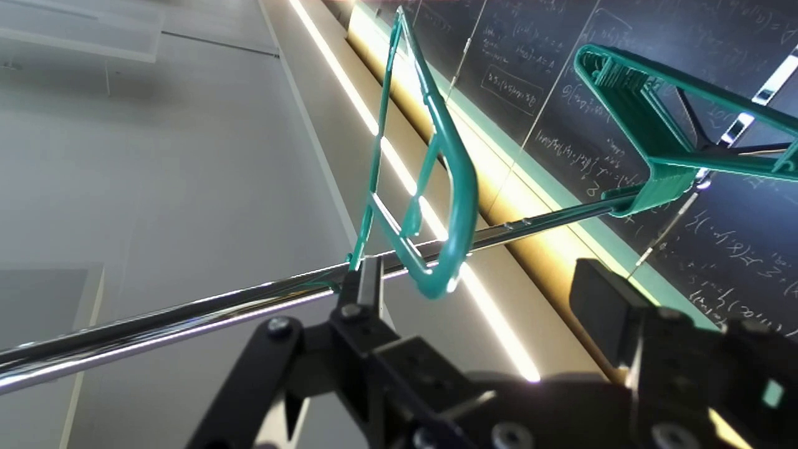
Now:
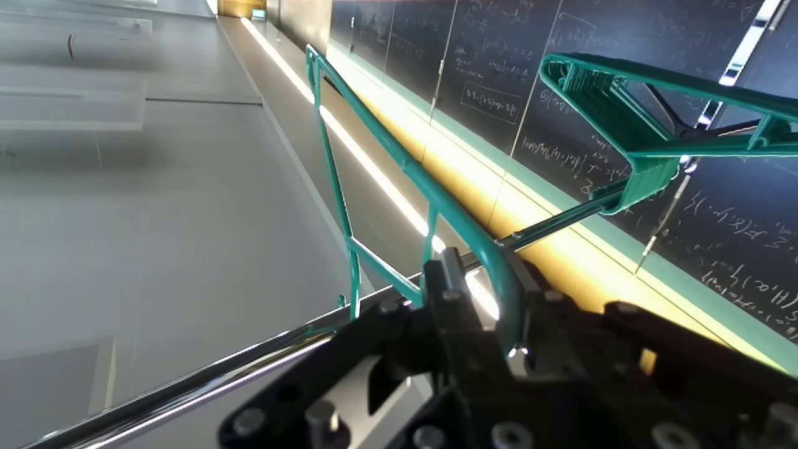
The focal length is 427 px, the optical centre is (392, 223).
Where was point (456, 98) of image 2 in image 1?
[477, 80]
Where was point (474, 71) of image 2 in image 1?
[500, 55]
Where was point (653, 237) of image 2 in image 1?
[649, 248]
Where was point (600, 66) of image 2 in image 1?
[638, 64]
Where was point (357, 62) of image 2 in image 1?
[381, 27]
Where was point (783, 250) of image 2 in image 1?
[775, 280]
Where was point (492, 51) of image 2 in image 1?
[521, 37]
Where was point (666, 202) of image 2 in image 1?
[669, 217]
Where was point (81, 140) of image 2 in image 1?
[90, 64]
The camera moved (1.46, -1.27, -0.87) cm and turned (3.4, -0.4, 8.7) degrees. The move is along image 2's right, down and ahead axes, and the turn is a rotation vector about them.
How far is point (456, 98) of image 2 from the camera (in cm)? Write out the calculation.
In image 1: (477, 80)
Lens distortion: small
With the camera's turn undone = (477, 80) rotated by (-3.4, 0.4, -8.7) degrees = (458, 96)
Parallax in x = 458 - 456 = 2 px, too small to triangulate
Depth ~ 326.4 cm
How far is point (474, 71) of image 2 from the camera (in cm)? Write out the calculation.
In image 1: (500, 55)
Lens distortion: small
With the camera's turn undone = (500, 55) rotated by (-3.4, 0.4, -8.7) degrees = (477, 69)
Parallax in x = 477 - 474 = 3 px, too small to triangulate
Depth ~ 304.3 cm
